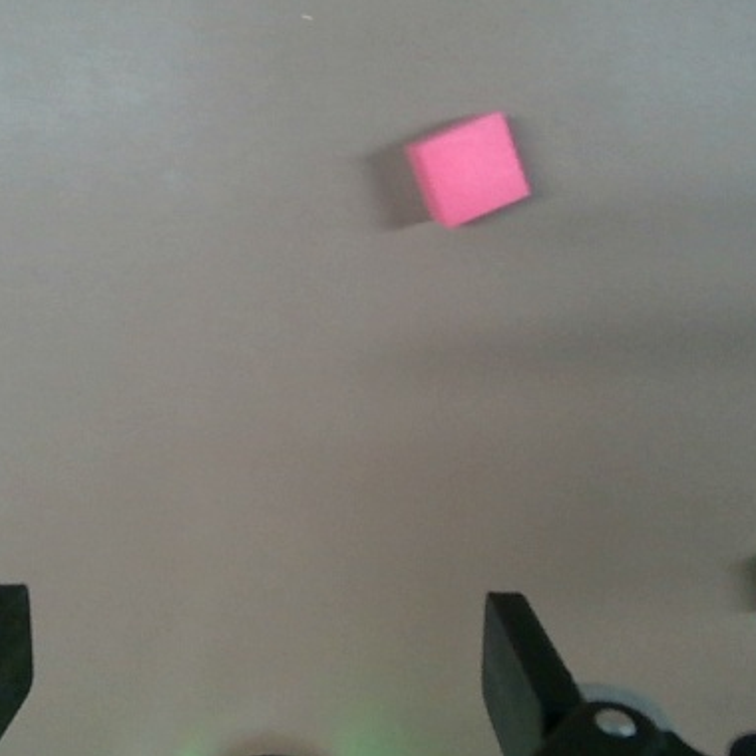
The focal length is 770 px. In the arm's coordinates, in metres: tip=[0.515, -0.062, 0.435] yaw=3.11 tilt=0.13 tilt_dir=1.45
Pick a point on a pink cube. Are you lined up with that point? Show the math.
Pink cube: at (470, 176)
Going straight down, the gripper lands at: (298, 299)
Gap right in the picture ≈ 0.118 m
Gap up in the picture ≈ 0.091 m
Picture right, in the arm's axes = (cos(yaw), sin(yaw)) = (cos(3.11), sin(3.11)) = (-1.000, 0.032)
Picture up, in the arm's axes = (-sin(yaw), cos(yaw)) = (-0.032, -1.000)
Move = gap right × picture right + gap up × picture up = 0.118 × (-1.000, 0.032) + 0.091 × (-0.032, -1.000) = (-0.121, -0.087) m
Target = tip + move = (0.515, -0.062) + (-0.121, -0.087) = (0.394, -0.149) m
Distance to move = √((-0.121)² + (-0.087)²) = 0.149 m
Lined up (within 0.02 m)? 0.149 ≥ 0.02, so no
